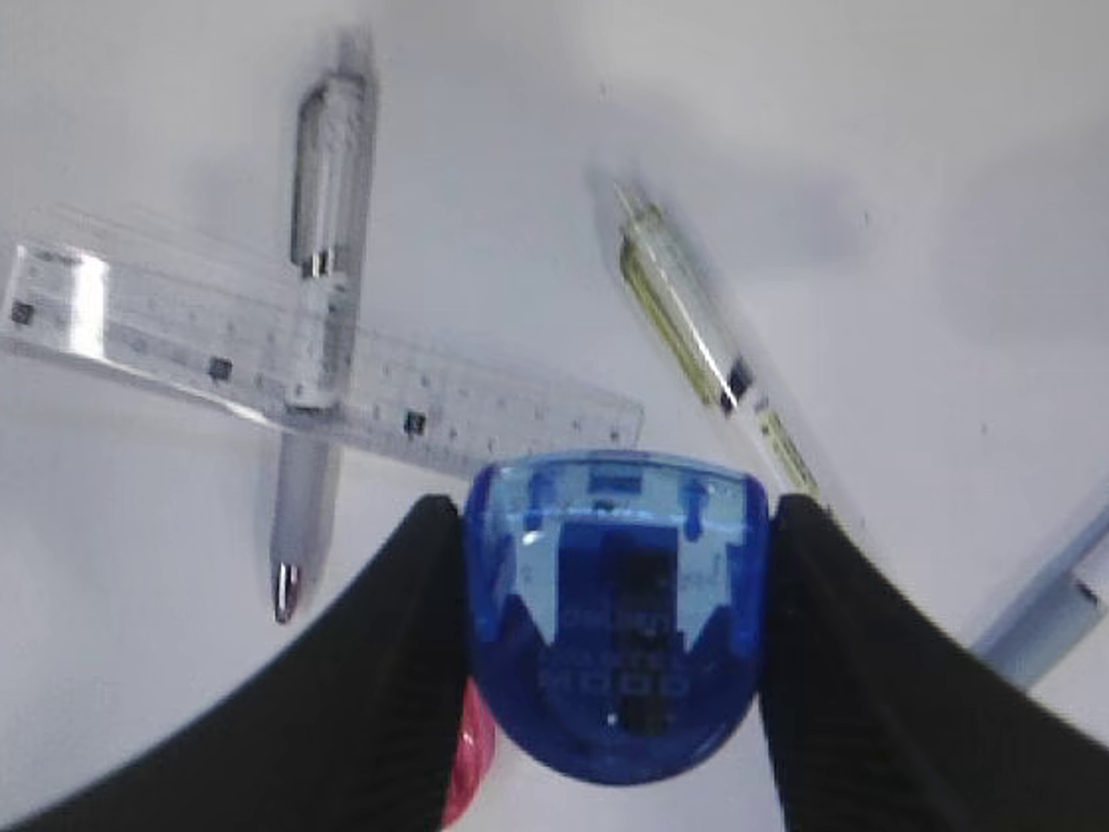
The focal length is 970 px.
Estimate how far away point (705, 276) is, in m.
0.247
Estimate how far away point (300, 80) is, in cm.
25.7
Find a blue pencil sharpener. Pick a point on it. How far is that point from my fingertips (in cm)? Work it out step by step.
Where the fingertips would meet: pixel (608, 522), depth ≈ 12.1 cm
Blue pencil sharpener: pixel (614, 626), depth ≈ 10.8 cm
Ahead = object depth - fingertip depth = 10.8 - 12.1 = -1.3 cm
Right of the fingertips ≈ 0.1 cm
Down from the fingertips ≈ 0.9 cm
Distance = sqrt(ahead^2 + right^2 + down^2) = sqrt((-1.3)^2 + 0.1^2 + 0.9^2) = 1.6 cm
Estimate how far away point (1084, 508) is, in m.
0.238
